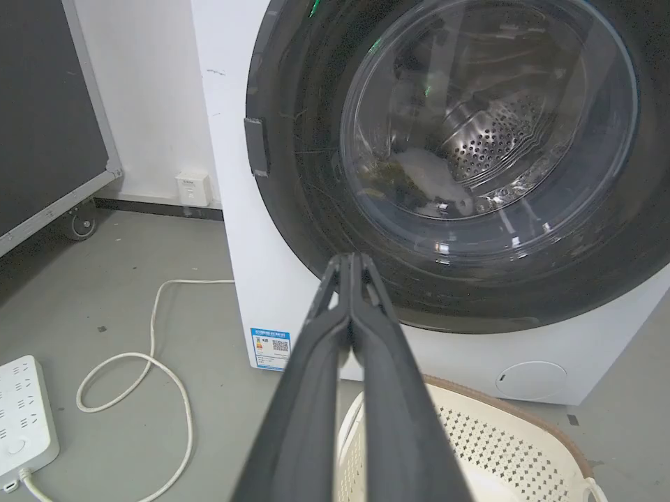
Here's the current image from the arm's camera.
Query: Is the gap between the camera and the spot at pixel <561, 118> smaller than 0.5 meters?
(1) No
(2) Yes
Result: (2) Yes
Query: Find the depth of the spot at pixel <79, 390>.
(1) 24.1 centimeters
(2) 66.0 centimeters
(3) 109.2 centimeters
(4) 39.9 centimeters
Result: (2) 66.0 centimeters
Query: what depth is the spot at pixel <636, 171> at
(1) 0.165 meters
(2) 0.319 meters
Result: (2) 0.319 meters
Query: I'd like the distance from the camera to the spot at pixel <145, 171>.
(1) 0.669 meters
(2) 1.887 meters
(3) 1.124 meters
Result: (3) 1.124 meters
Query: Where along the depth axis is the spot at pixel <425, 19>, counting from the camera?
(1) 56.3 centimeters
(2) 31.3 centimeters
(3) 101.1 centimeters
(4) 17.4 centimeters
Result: (2) 31.3 centimeters
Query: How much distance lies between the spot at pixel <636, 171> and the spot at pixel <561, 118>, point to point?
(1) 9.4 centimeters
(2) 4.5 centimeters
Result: (1) 9.4 centimeters
